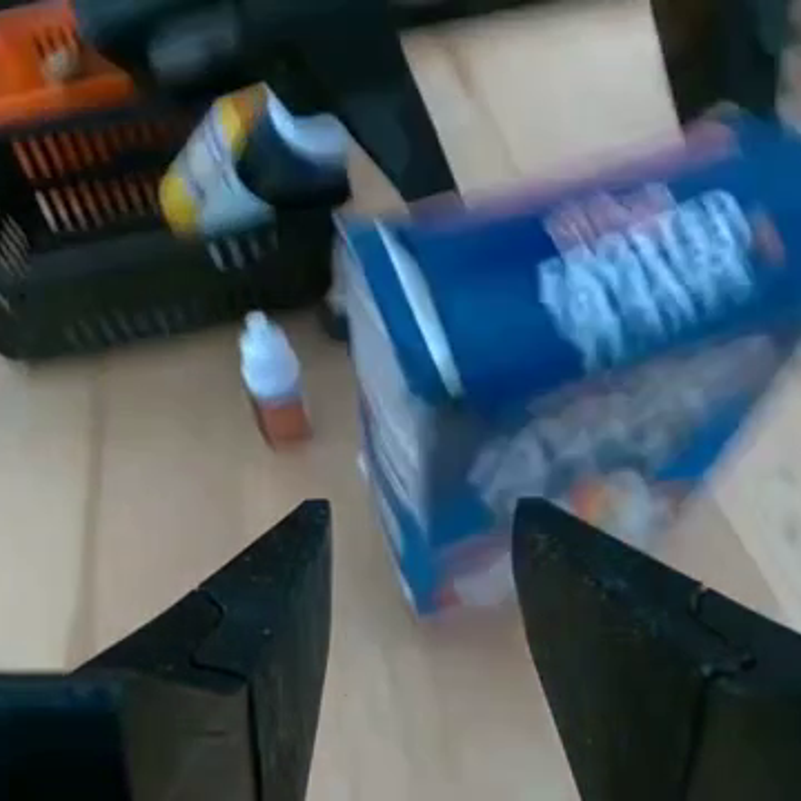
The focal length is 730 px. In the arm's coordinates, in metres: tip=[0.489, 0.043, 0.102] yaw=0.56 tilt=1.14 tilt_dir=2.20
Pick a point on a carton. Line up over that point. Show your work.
Carton: pixel (592, 334)
Going straight down, the gripper lands at: (450, 755)
Gap right in the picture ≈ 0.028 m
Gap up in the picture ≈ 0.017 m
Picture right, in the arm's axes = (cos(yaw), sin(yaw)) = (cos(0.56), sin(0.56)) = (0.847, 0.531)
Picture up, in the arm's axes = (-sin(yaw), cos(yaw)) = (-0.531, 0.847)
Move = gap right · picture right + gap up · picture up = 0.028 · (0.847, 0.531) + 0.017 · (-0.531, 0.847) = (0.015, 0.029) m
Goal = tip + move = (0.489, 0.043) + (0.015, 0.029) = (0.504, 0.072) m
Length of the move = √(0.015² + 0.029²) = 0.033 m
Lined up to begin with (within 0.02 m)? 0.033 ≥ 0.02, so no
